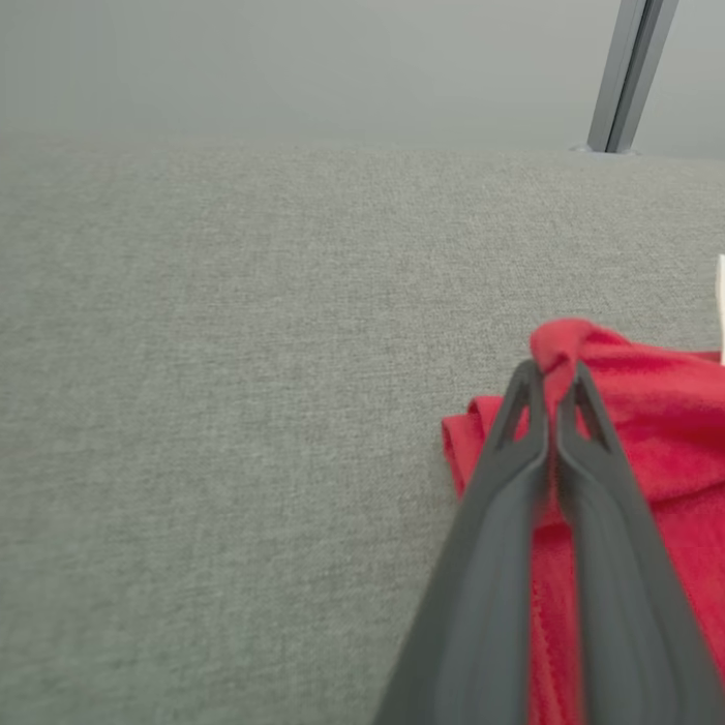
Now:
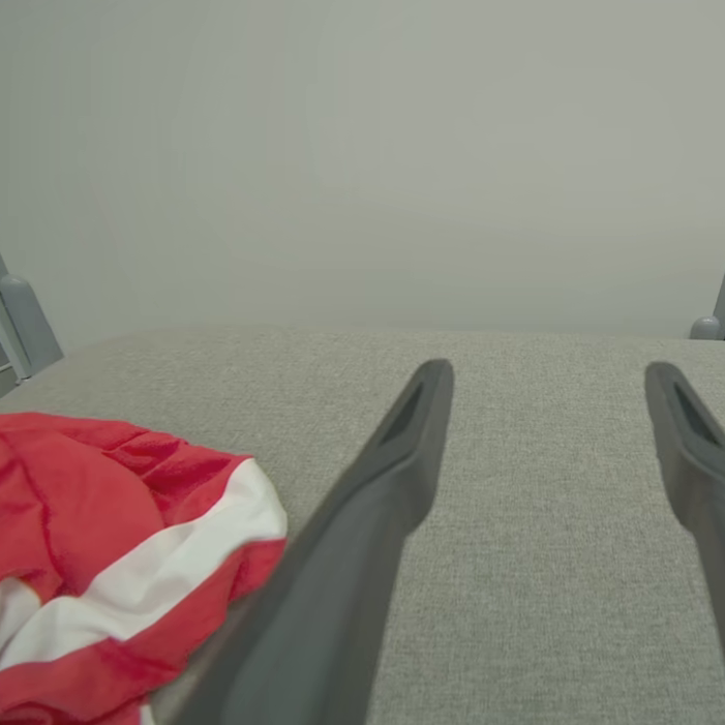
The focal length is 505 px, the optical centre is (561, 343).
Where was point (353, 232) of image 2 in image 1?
[102, 24]
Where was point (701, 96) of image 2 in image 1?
out of view
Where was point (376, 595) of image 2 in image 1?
on the gripper
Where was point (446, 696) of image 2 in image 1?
[190, 589]
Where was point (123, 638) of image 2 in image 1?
out of view
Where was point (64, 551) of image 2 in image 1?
out of view
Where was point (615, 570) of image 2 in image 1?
[454, 395]
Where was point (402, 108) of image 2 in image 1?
out of view
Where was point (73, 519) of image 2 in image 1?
out of view
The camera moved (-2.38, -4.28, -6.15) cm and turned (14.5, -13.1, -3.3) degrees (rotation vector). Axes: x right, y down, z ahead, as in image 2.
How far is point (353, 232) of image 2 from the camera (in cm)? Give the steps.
In image 1: (102, 24)
Lens distortion: too large to triangulate
Estimated depth: about 64.4 cm
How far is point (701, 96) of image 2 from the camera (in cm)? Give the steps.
In image 1: out of view, so can't triangulate
Estimated depth: about 56.9 cm
